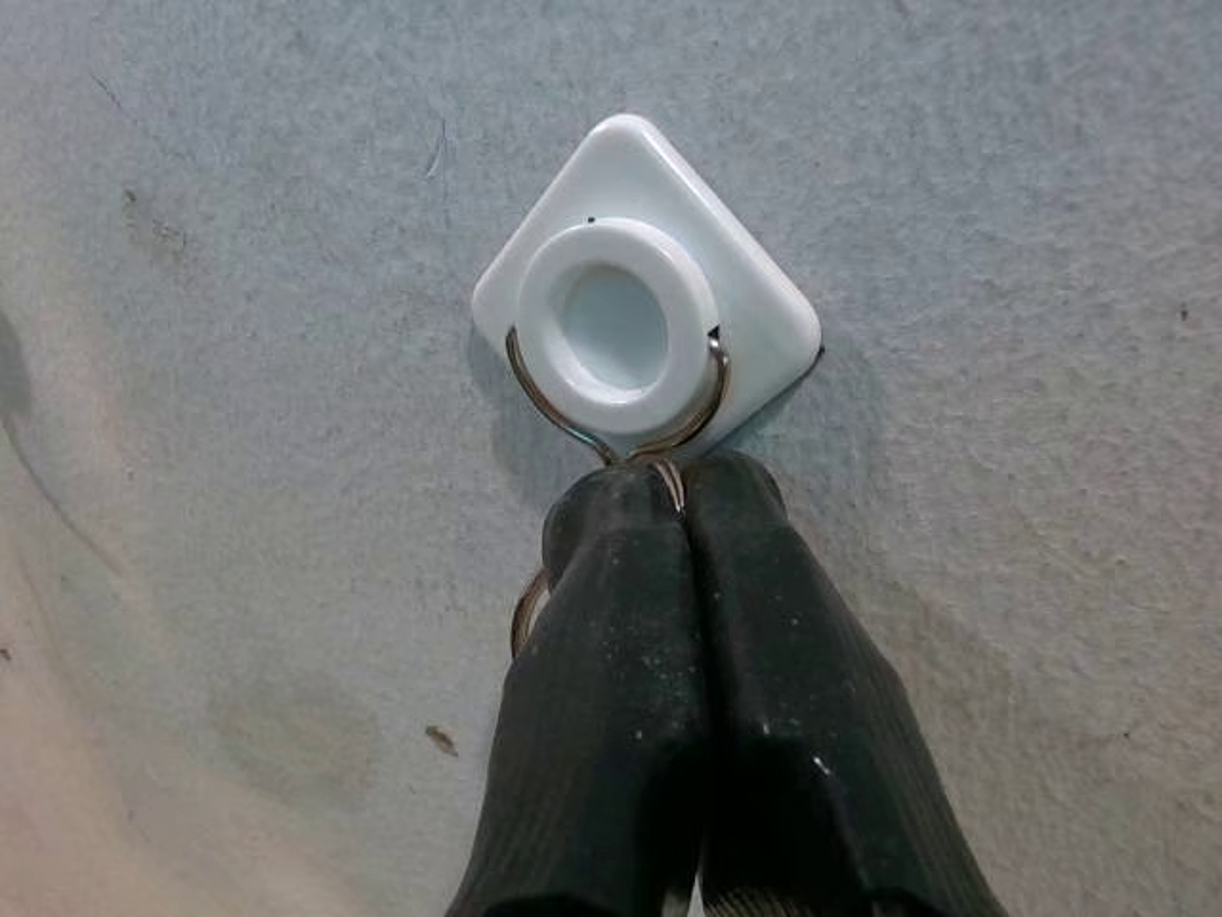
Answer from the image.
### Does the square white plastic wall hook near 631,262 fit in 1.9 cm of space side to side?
no

